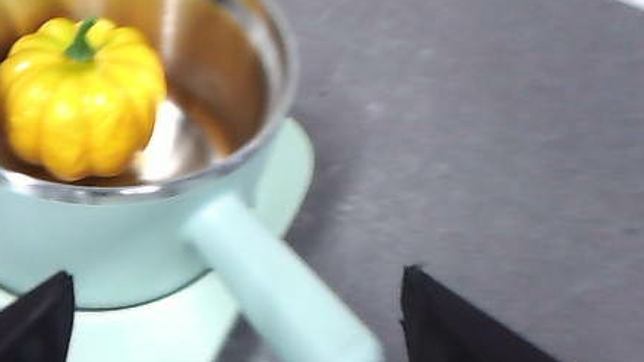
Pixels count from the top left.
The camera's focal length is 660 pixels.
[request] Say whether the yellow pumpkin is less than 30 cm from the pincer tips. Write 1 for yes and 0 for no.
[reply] 1
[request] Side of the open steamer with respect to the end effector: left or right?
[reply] left
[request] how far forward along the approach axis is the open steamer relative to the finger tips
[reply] 10.4 cm
